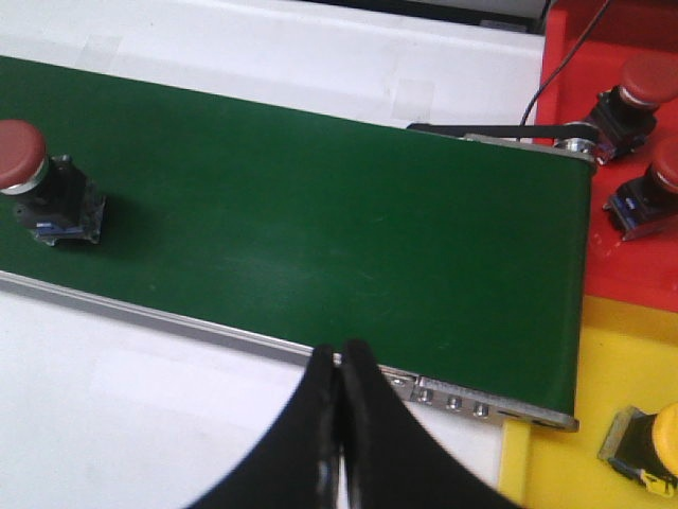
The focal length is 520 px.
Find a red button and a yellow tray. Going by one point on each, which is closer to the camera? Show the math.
Red button: at (22, 142), depth ≈ 24.9 cm
Yellow tray: at (552, 469), depth ≈ 30.6 cm
Depths: 24.9 < 30.6
Answer: red button
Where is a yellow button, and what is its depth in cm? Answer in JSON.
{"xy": [664, 428], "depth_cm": 24.5}
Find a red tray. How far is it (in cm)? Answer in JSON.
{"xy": [634, 270], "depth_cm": 35.1}
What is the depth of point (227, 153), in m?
0.328
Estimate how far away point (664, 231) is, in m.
0.360
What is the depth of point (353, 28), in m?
0.458
